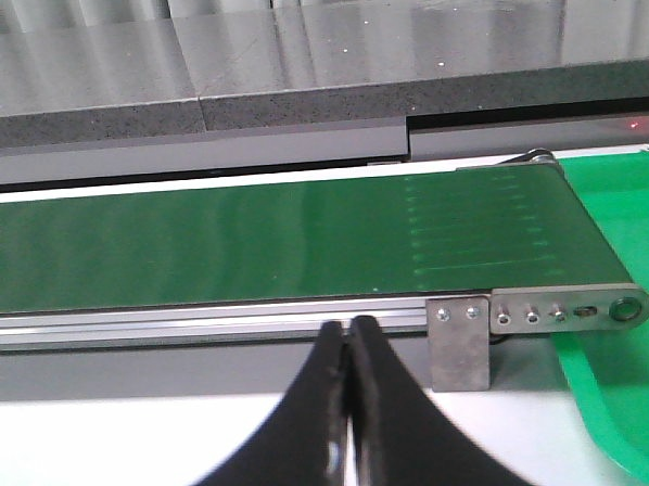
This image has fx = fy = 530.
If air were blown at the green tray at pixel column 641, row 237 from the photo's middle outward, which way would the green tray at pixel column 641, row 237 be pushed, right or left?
right

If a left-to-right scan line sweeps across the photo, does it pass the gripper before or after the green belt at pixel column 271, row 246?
after

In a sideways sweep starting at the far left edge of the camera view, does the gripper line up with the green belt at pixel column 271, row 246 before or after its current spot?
before

